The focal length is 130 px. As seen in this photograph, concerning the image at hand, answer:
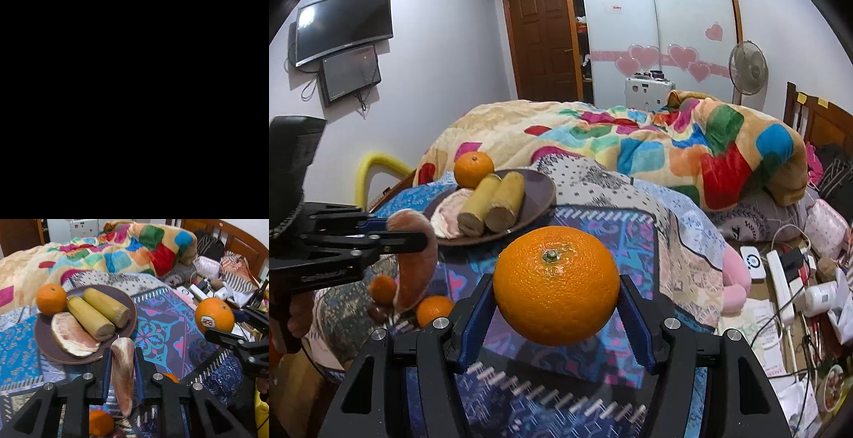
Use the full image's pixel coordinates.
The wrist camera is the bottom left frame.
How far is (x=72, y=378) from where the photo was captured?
6.49 inches

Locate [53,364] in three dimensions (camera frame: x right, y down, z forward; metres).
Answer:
(-0.127, 0.061, 0.174)

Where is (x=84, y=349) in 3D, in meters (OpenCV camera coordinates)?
(-0.070, 0.030, 0.175)

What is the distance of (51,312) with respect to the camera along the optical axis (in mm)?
207

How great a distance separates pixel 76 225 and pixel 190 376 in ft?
5.76

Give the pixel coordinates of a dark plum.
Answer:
(114, 437)

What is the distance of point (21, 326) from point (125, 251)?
54.5 cm

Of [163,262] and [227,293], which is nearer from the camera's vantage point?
[163,262]

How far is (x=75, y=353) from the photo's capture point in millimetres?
164

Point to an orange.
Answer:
(51, 299)

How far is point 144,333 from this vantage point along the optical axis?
8.91 inches

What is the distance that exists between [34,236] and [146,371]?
267.4 cm

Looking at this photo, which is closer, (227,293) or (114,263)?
(114,263)

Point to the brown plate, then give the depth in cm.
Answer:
(129, 299), 24.9 cm

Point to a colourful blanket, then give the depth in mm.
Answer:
(123, 251), 549 mm

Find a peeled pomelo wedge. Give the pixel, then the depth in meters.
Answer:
(122, 372), 0.109 meters

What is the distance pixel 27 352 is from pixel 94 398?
0.684 feet

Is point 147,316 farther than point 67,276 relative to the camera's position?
No

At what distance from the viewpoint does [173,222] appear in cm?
115.7

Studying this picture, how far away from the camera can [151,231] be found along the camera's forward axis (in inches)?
21.75

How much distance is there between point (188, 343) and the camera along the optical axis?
8.60 inches

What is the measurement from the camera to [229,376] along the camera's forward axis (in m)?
0.17
